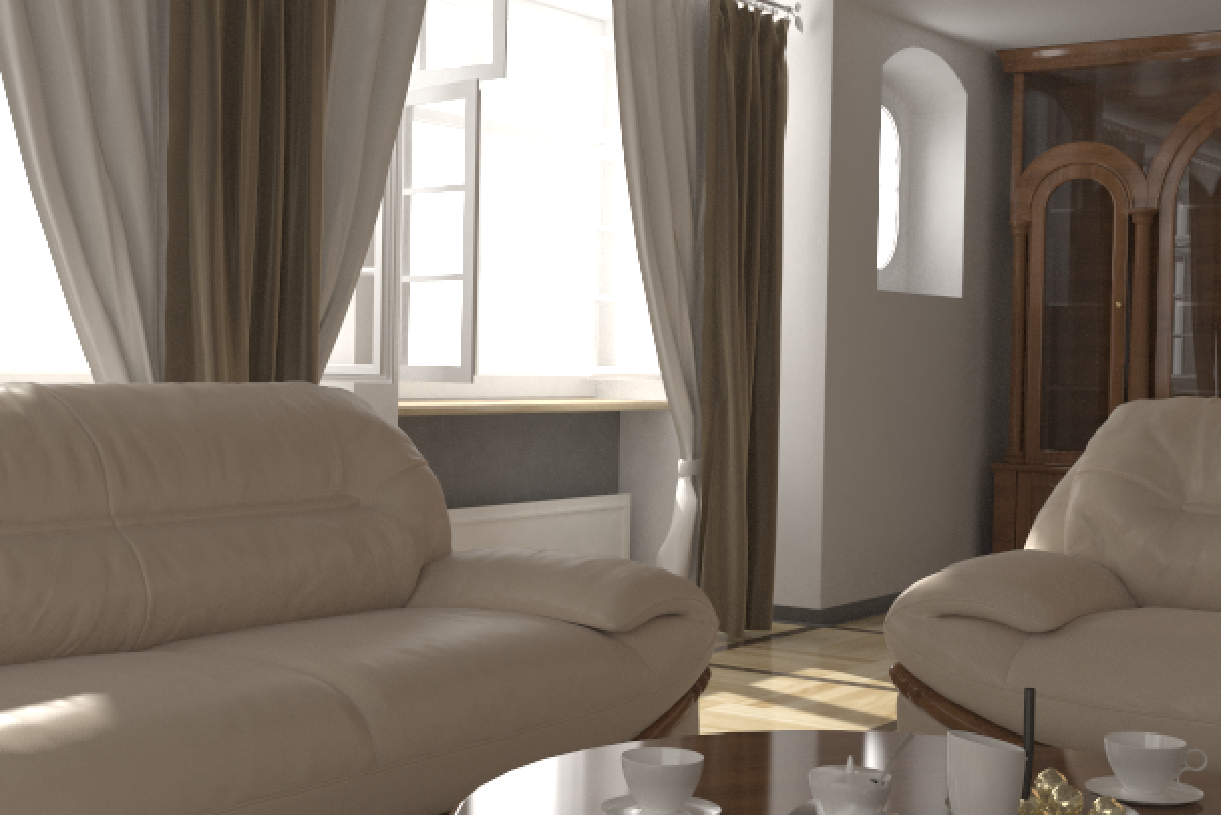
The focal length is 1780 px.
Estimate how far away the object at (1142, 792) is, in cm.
237.5
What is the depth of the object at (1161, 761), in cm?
237.0
